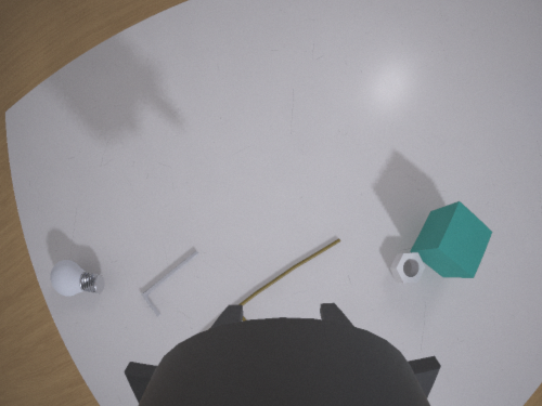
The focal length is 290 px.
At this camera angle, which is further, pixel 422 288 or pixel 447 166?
pixel 447 166

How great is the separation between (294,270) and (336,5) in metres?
0.32

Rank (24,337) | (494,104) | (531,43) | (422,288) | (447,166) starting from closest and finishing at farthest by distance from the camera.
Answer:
(422,288) < (447,166) < (494,104) < (531,43) < (24,337)

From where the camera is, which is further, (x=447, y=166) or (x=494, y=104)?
(x=494, y=104)

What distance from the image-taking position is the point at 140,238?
23.3cm

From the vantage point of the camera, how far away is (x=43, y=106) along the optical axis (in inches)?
10.11

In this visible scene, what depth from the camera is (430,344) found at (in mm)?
223

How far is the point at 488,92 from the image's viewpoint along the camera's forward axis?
28.9 cm

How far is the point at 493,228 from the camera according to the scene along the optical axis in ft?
0.82

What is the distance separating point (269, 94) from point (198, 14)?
0.15m

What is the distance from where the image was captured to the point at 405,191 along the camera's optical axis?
0.830 ft

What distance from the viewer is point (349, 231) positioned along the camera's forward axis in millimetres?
243

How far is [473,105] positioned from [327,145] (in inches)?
8.18

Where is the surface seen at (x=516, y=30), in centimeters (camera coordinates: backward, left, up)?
(-33.3, -45.8, 32.3)

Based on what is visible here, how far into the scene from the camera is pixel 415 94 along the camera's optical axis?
0.28 m

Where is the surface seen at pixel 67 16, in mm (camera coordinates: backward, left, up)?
(-1080, 1119, 1016)

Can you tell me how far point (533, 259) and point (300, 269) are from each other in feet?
0.96
